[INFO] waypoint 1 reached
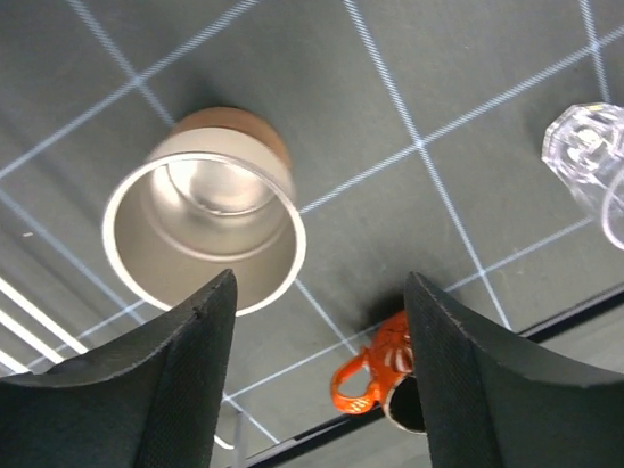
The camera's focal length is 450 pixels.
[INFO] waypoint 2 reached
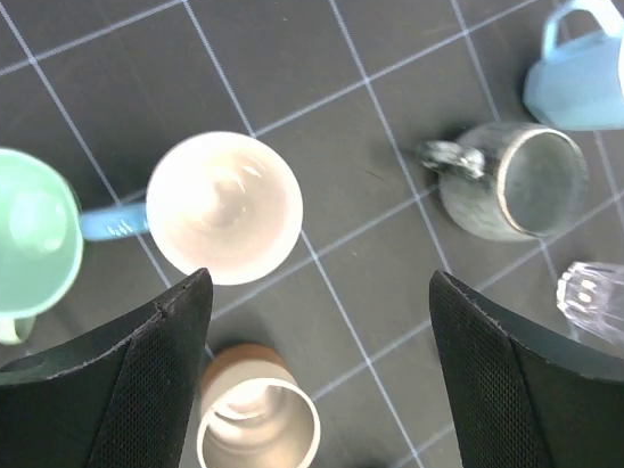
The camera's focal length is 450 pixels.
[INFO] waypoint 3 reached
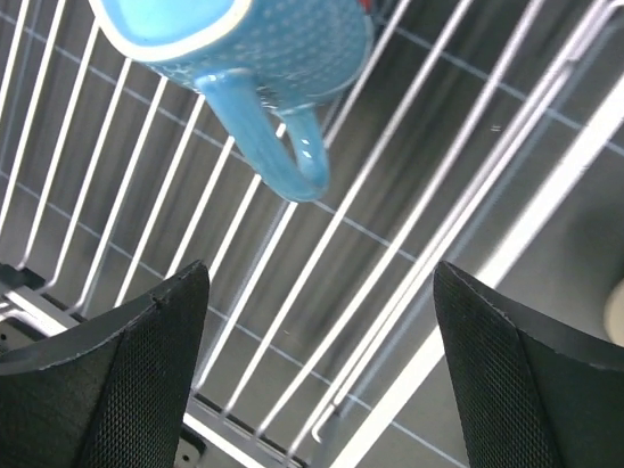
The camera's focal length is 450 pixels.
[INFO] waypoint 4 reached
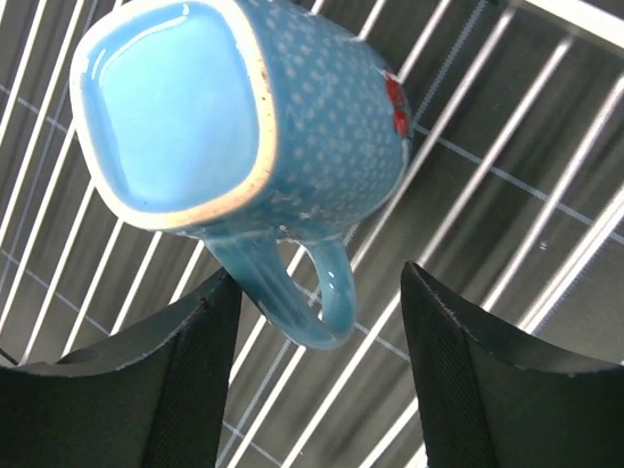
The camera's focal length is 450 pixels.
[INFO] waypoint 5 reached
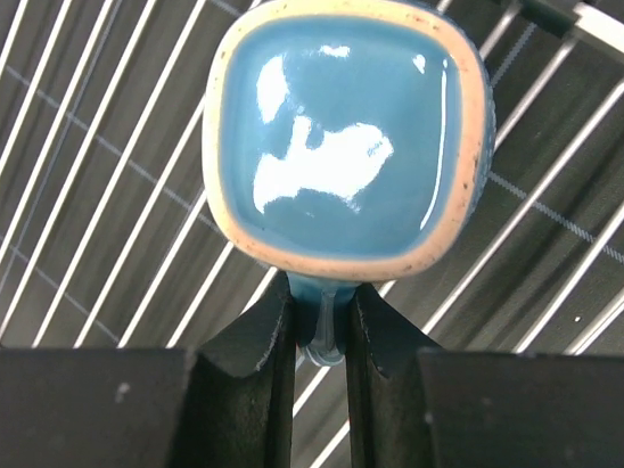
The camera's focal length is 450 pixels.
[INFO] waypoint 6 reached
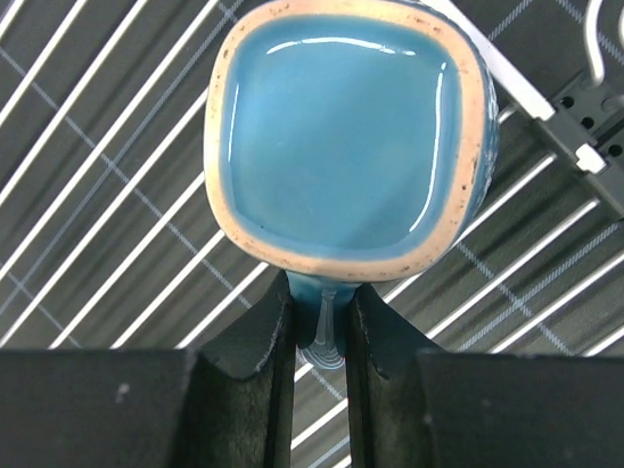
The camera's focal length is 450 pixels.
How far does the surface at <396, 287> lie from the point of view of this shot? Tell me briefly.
I'd say 234 millimetres.
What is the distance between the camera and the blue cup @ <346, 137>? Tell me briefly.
Somewhere near 90 millimetres.
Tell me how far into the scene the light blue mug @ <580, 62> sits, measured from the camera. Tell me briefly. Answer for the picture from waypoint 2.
The light blue mug @ <580, 62> sits about 328 millimetres away.
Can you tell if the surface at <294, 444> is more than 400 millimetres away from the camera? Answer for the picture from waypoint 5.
no
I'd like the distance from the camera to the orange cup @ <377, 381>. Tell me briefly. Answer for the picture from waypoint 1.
That's 281 millimetres.
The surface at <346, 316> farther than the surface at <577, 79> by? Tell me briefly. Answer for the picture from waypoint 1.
Around 80 millimetres deeper.
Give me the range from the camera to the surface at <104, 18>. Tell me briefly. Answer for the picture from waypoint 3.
123 millimetres, roughly.
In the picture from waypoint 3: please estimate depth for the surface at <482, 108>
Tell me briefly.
About 234 millimetres from the camera.
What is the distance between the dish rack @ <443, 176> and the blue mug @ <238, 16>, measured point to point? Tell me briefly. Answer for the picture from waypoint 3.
Looks like 166 millimetres.
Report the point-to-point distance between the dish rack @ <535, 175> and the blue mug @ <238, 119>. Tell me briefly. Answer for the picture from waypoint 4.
Somewhere around 166 millimetres.
